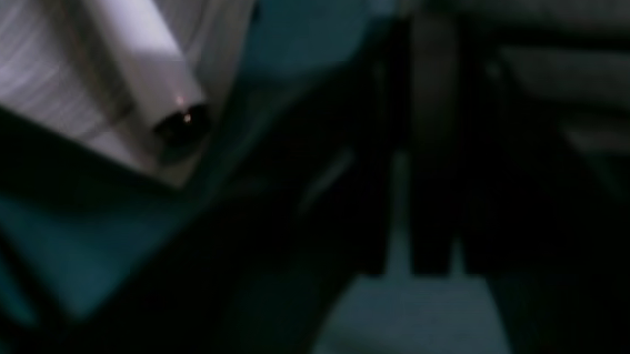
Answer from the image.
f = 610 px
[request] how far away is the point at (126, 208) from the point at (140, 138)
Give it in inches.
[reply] 0.9in
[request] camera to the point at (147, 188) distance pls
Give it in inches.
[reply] 7.5in
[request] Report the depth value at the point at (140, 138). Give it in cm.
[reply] 18.4cm
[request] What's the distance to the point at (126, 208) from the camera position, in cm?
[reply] 19.1cm
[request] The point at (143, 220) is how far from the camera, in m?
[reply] 0.190m
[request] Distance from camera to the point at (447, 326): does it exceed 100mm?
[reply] yes
